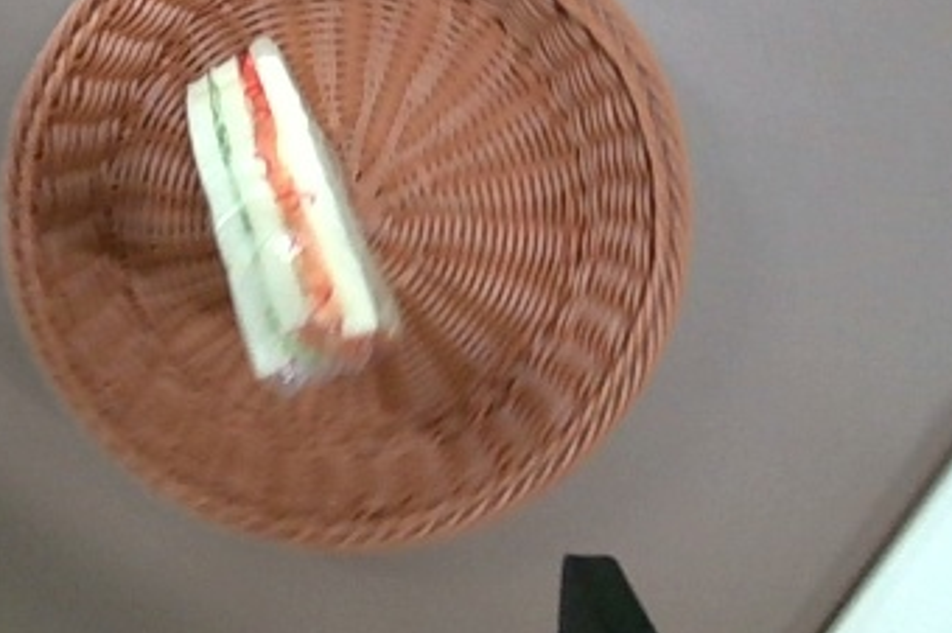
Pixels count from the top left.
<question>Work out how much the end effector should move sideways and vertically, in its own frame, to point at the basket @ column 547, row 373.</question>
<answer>right by 11.4 cm, down by 7.3 cm</answer>
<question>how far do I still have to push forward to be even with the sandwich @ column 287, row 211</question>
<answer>around 26.2 cm</answer>
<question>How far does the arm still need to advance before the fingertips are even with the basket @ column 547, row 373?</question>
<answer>around 32.9 cm</answer>
